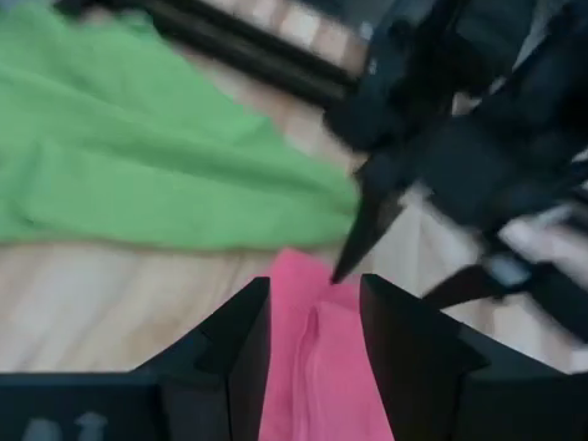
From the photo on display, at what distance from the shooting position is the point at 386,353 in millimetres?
86

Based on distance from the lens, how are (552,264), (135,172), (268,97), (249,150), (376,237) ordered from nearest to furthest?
1. (552,264)
2. (376,237)
3. (135,172)
4. (249,150)
5. (268,97)

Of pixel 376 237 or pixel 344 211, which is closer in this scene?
pixel 376 237

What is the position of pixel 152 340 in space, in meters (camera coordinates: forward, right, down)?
(0.267, -0.096, 0.081)

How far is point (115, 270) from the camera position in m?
0.282

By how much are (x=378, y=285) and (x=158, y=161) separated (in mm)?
281

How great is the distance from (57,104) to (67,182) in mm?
74

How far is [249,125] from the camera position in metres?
0.392

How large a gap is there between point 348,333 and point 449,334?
0.798 feet

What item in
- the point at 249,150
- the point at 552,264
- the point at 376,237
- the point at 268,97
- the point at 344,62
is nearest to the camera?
the point at 552,264

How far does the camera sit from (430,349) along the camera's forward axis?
2.65 inches

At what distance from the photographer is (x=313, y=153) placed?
0.420 metres

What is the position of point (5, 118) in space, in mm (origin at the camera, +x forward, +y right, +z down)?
(295, -220, -77)

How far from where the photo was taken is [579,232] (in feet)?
1.690

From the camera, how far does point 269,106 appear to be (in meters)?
0.435

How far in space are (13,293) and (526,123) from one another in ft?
1.034

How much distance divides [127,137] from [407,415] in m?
0.316

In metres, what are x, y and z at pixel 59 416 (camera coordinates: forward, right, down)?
(0.035, -0.021, 0.018)

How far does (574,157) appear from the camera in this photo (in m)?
0.198

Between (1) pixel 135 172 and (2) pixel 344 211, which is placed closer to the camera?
(1) pixel 135 172

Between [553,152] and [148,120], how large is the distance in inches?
11.39

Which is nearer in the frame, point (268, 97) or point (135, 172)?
point (135, 172)

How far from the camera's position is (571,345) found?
410 millimetres
